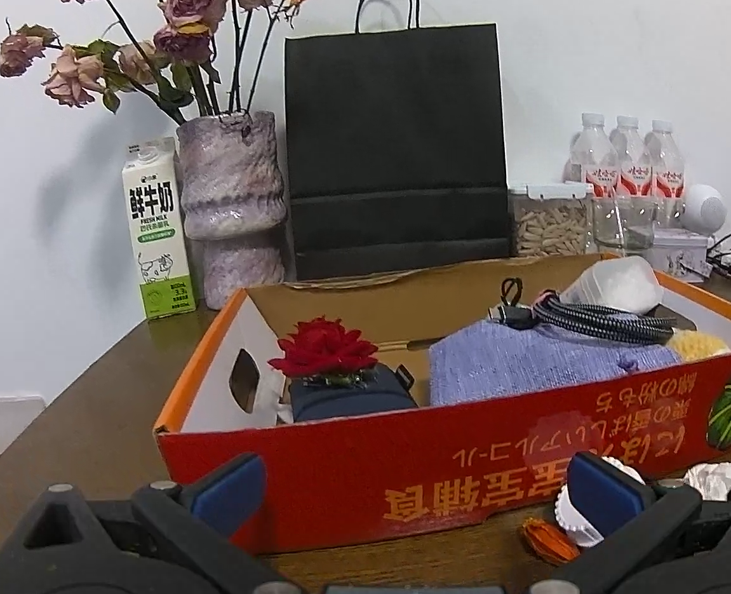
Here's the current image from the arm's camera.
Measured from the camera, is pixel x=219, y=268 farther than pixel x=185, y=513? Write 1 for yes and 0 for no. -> 1
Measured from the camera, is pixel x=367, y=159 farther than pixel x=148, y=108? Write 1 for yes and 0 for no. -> 0
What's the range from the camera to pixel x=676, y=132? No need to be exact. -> 61 cm
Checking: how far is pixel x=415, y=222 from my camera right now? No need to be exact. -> 55 cm
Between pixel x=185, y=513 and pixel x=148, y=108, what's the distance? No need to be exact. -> 70 cm
